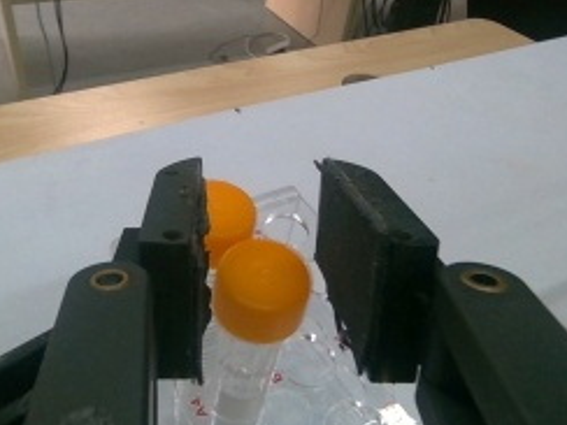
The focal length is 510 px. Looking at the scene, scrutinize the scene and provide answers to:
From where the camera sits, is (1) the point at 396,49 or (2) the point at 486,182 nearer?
(2) the point at 486,182

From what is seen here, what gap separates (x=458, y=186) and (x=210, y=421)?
0.266m

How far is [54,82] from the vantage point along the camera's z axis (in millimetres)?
1573

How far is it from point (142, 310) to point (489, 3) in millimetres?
1514

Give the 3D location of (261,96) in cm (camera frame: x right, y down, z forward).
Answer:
(-2.0, -10.0, 43.1)

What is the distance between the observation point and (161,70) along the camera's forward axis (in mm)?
1736

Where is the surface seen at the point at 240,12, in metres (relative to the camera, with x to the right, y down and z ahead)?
(-0.194, -0.886, 2.202)

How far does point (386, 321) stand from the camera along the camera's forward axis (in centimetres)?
8.0

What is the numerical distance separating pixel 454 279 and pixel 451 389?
1.5 cm

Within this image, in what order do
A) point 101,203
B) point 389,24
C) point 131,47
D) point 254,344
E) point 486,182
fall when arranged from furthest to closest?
point 131,47 > point 389,24 > point 486,182 > point 101,203 > point 254,344

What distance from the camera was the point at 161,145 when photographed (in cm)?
33.0

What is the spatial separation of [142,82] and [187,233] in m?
0.380

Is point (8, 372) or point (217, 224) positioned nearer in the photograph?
point (8, 372)

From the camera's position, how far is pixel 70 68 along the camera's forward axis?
65.58 inches

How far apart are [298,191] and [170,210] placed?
0.773 feet

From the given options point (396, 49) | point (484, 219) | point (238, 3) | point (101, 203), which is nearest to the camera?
point (101, 203)

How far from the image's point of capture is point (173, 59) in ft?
5.935

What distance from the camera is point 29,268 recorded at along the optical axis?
9.50 inches

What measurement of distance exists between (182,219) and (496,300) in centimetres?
4.6

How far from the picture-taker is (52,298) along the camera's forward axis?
0.231 m

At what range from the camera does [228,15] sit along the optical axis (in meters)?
2.174

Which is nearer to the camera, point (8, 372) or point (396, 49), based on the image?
point (8, 372)

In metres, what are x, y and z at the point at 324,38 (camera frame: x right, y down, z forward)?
(0.148, -0.662, 1.933)
